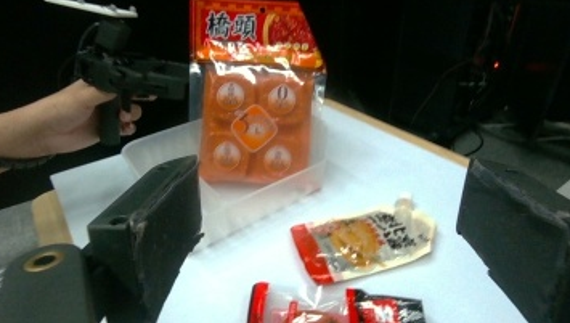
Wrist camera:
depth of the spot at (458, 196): 459mm.
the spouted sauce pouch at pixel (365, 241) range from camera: 375mm.
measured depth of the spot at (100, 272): 66mm.
